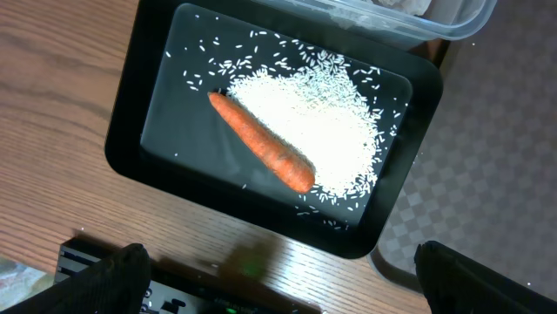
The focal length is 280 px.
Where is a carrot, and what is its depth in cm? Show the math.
Location: (289, 167)
Edges: (208, 93), (311, 187)
Span in pixels = √((311 − 208)² + (187 − 93)²) = 139 px
Actual span ≈ 13.7 cm
Distance = focal length × actual span ÷ span in pixels = 280 × 13.7 ÷ 139 = 27.6 cm
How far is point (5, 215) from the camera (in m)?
0.335
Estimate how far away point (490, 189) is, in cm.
27.3
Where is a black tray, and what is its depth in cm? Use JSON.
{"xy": [142, 158], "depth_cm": 30.4}
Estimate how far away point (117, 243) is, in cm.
32.5
